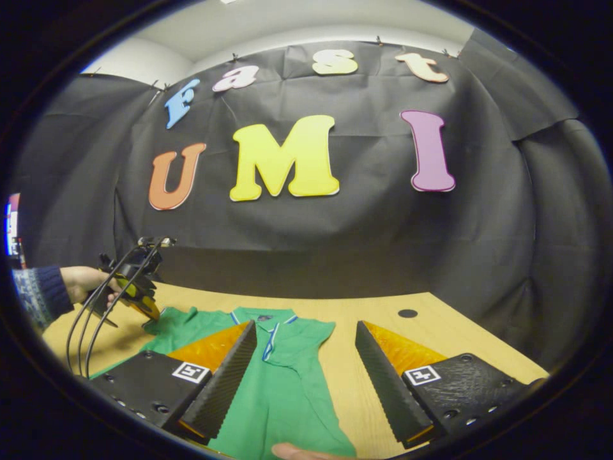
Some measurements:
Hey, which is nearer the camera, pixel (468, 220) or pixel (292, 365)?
pixel (292, 365)
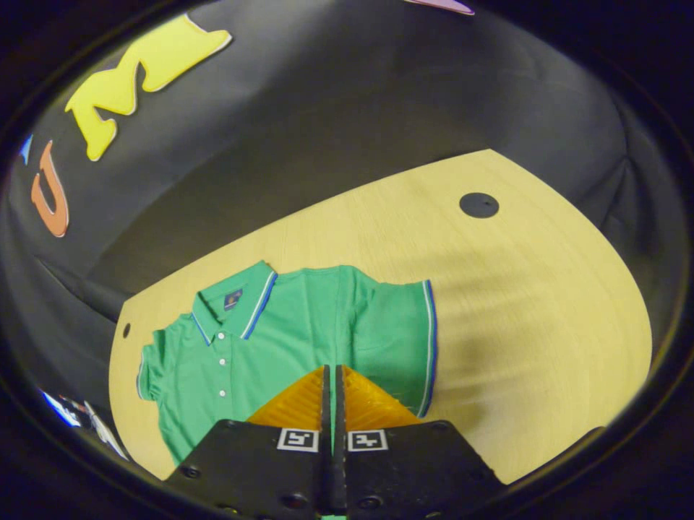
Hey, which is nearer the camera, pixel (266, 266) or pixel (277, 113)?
pixel (277, 113)
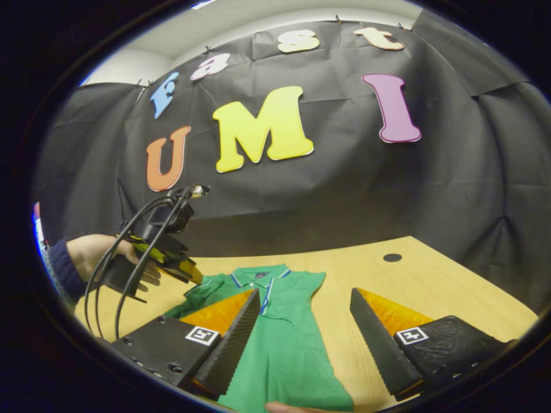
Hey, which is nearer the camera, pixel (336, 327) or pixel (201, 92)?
pixel (336, 327)
